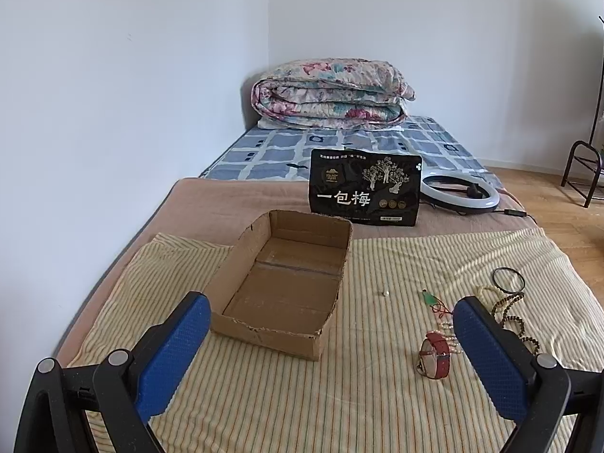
**From what you can see, is the black printed pouch at <358, 186> too wide to fit between fingers opened to 30 centimetres? Answer in JSON.**
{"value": false}

**The cardboard box at <273, 294> doesn't move. Which direction in the frame, up or down, does the black printed pouch at <358, 186> have to travel to reach it? Answer in JSON.**
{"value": "down"}

**Is the 8 centimetres finger gap too small to fit the cardboard box at <273, 294>? Answer in JSON.**
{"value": true}

